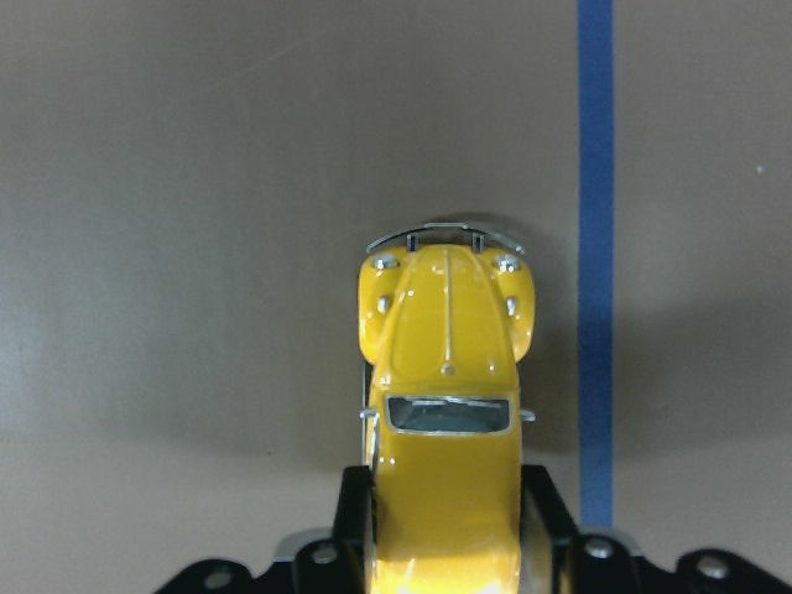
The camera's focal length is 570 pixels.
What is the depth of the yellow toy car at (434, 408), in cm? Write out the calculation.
True span ≈ 3.8 cm
Endpoints: (366, 408), (519, 408)
Apparent span = 519 - 366 = 153 px
Depth = focal length * true span / apparent span = 570 * 3.8 / 153 = 14.2 cm
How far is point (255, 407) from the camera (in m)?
0.179
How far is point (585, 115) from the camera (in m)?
0.167
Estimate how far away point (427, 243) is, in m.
0.171
